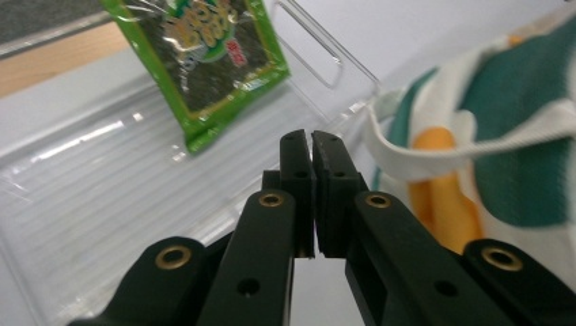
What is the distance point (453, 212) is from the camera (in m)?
0.17

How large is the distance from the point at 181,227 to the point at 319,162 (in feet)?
0.52

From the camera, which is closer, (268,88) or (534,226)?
(534,226)

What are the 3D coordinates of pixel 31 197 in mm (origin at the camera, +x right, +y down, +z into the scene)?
(-185, 25, 211)

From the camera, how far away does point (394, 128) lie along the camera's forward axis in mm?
251

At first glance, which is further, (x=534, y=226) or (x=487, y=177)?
(x=487, y=177)

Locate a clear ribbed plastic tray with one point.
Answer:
(102,184)

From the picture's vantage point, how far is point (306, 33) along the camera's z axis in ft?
1.06

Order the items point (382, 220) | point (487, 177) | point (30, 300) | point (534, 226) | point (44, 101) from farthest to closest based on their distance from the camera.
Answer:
point (44, 101), point (30, 300), point (487, 177), point (534, 226), point (382, 220)

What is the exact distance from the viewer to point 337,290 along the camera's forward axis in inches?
8.48

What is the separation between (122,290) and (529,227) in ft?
0.52

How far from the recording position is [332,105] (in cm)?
28.6

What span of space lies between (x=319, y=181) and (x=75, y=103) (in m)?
0.25

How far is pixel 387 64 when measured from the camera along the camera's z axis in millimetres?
320

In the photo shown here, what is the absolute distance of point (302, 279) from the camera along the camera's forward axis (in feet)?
0.70

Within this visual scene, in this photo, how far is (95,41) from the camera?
305 millimetres

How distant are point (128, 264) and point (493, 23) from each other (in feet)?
1.60

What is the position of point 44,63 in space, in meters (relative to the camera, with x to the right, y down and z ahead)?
(-0.237, -0.097, 0.284)
